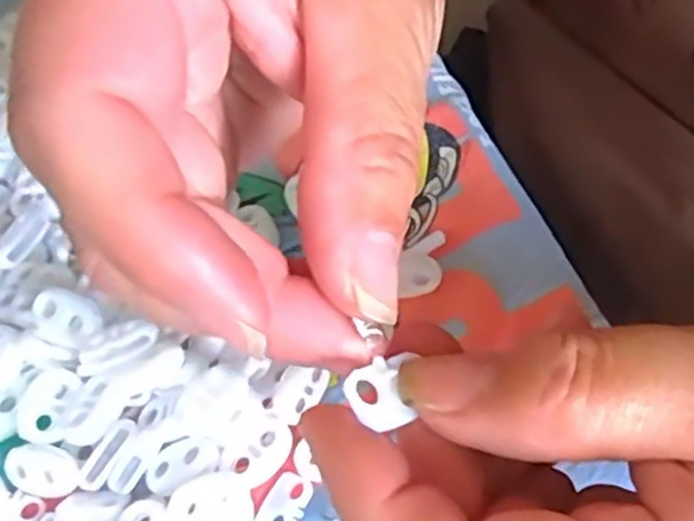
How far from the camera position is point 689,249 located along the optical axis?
0.22 meters

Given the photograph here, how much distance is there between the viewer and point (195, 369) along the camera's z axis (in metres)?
0.23

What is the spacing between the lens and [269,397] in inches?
8.76

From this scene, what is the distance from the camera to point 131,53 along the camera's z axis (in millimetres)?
121

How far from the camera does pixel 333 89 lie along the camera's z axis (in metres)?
0.14

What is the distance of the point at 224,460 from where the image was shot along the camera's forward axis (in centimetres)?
22.1

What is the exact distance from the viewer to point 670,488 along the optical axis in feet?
0.37

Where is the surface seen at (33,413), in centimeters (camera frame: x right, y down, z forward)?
(-8.8, 4.6, 23.7)

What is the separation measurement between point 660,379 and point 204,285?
0.237 feet

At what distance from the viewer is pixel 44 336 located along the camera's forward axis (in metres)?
0.24

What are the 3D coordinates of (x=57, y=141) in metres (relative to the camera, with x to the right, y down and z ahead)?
(-0.037, -0.014, 0.115)

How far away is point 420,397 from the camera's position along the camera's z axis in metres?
0.13

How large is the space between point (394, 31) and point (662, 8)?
0.09 metres

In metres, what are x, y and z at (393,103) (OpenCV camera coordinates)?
(0.009, -0.027, 0.143)
